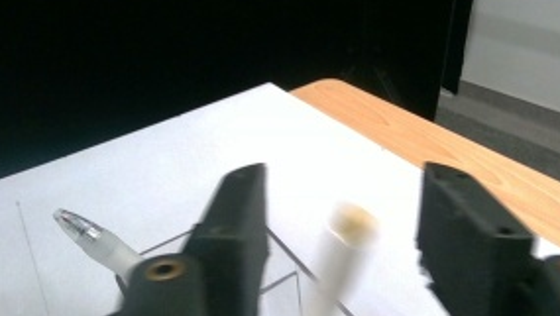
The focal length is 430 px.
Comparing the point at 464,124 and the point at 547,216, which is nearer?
the point at 547,216

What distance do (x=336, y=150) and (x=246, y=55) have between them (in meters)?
0.628

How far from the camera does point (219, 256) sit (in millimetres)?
74

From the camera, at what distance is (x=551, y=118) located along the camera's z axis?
1475 mm

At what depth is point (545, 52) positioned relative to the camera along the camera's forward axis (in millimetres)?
1418

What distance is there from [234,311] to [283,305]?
4.02 inches

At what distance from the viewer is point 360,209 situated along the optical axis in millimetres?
322

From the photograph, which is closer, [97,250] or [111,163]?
[97,250]

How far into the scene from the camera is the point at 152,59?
82.1 cm

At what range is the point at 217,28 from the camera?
895 mm

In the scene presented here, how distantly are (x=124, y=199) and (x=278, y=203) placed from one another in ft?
0.440

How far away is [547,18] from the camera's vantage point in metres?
1.374

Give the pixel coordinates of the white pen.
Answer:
[323,313]

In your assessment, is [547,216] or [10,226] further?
[10,226]

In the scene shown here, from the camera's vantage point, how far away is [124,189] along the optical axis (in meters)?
0.385

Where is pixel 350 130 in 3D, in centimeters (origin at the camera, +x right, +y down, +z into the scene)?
(7.2, -2.7, 42.9)

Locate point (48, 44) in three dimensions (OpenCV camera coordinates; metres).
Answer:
(-0.360, -0.177, 0.693)

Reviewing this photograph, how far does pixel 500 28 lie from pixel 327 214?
4.945 feet
